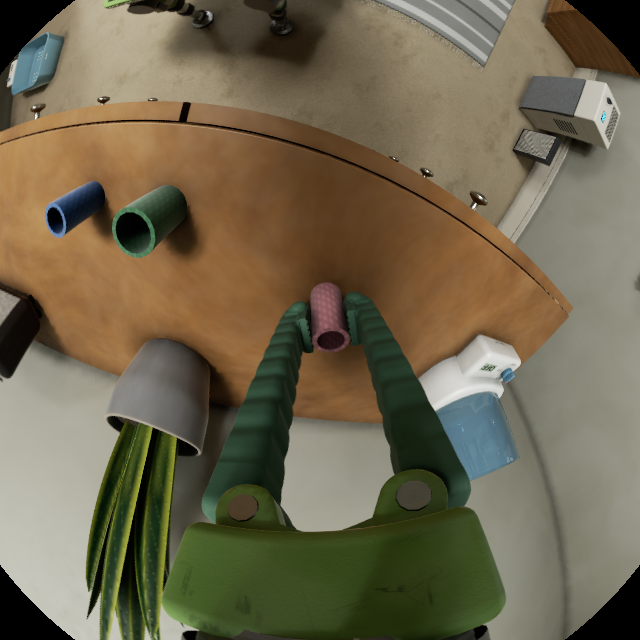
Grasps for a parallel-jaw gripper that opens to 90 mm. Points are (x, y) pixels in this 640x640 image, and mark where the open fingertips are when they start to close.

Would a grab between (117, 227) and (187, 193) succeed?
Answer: Yes

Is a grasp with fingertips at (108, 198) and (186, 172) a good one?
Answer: No

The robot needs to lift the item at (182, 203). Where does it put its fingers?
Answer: [[133, 188], [171, 247]]

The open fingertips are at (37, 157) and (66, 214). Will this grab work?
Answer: No

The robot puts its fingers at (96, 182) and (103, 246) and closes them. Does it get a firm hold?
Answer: No

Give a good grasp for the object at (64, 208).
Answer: [[67, 182], [85, 231]]

